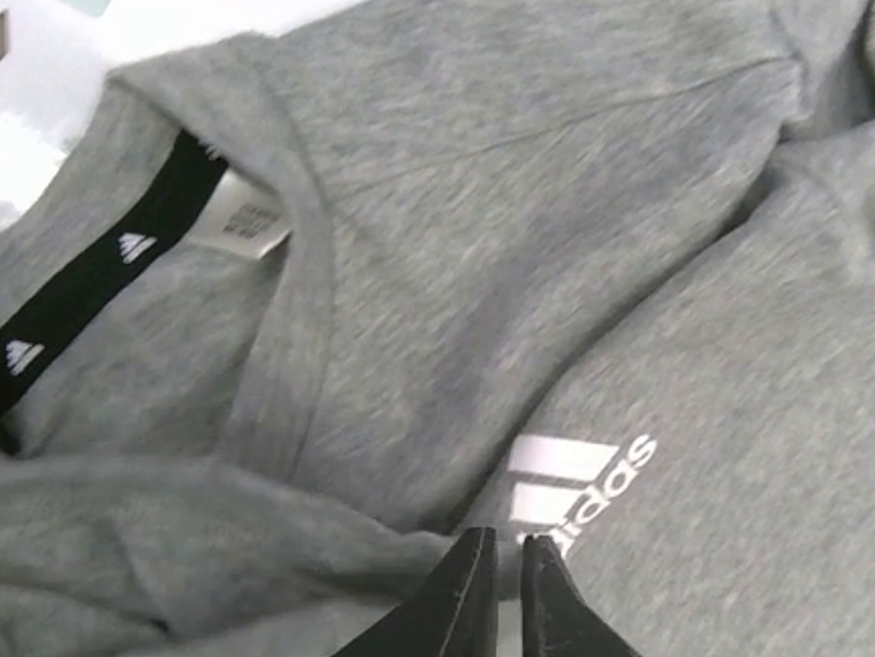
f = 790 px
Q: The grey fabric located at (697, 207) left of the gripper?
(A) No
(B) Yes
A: A
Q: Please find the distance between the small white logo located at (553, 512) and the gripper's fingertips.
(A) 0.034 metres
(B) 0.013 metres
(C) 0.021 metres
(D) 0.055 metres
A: D
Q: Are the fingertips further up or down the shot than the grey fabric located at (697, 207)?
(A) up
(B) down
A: B
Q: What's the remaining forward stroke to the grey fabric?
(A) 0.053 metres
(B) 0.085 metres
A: B
